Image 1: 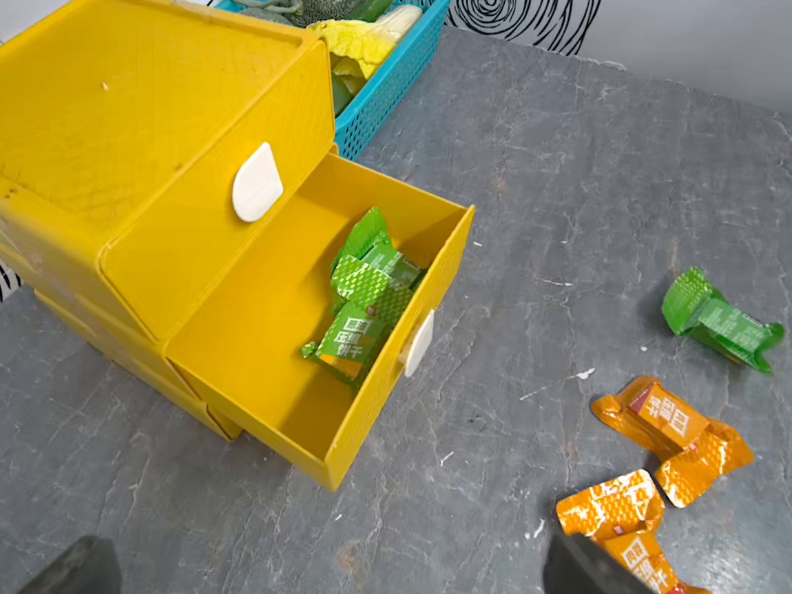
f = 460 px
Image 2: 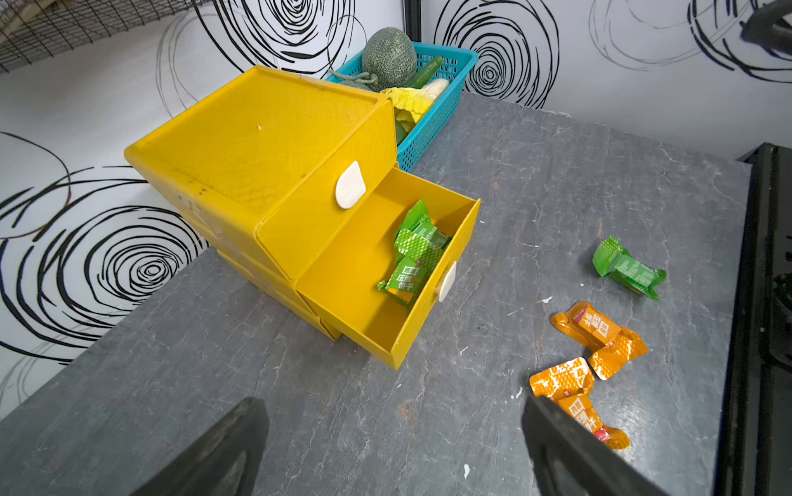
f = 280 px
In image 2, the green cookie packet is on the right.
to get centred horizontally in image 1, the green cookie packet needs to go left.
